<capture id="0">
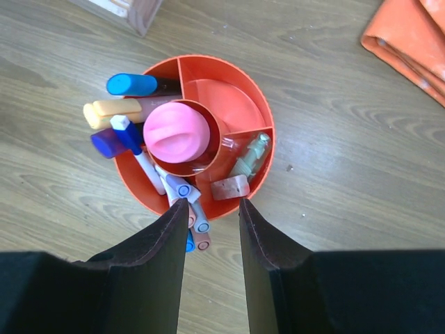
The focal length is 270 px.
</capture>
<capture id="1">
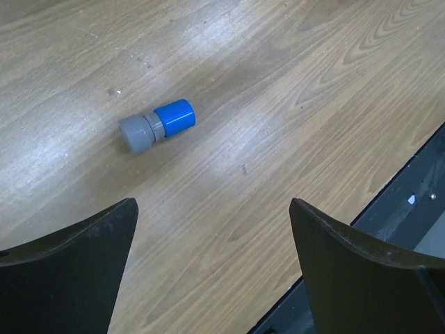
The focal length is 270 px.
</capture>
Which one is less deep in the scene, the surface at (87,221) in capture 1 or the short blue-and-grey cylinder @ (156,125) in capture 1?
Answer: The surface at (87,221) in capture 1.
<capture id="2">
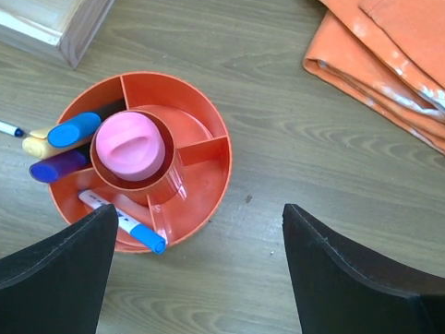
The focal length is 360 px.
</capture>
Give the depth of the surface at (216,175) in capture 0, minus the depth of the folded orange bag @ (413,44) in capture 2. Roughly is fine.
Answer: -0.09 m.
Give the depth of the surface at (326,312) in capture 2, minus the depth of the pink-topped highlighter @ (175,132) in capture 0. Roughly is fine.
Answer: -0.08 m.
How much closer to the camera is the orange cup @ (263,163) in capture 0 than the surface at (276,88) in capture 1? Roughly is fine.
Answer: 0.05 m.
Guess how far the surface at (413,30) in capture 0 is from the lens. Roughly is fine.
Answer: 0.28 m.
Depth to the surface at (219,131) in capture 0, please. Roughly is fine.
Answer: 0.22 m.
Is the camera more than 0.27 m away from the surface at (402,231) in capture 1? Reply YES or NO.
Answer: YES.
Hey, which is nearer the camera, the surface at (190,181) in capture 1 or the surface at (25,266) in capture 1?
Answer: The surface at (25,266) in capture 1.
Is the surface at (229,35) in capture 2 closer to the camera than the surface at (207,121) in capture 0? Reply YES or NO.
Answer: NO.
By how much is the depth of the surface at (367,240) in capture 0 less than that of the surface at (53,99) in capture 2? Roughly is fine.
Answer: 0.07 m.
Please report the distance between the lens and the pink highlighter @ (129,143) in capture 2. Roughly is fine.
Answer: 0.23 m.
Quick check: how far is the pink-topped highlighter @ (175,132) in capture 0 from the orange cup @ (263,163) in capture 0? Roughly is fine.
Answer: 0.11 m.
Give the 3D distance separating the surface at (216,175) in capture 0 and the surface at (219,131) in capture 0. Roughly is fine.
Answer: 0.09 m.
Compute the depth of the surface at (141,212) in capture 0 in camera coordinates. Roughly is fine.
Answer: 0.35 m.
